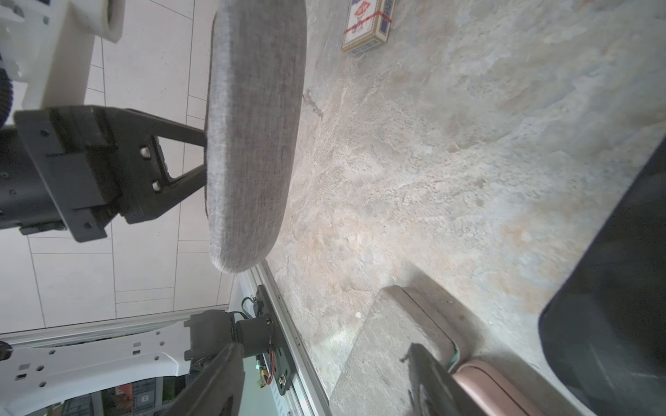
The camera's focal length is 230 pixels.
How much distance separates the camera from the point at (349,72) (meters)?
0.31 m
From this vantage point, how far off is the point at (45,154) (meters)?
0.13 m
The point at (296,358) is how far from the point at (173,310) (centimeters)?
52 cm
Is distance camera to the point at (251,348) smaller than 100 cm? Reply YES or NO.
YES
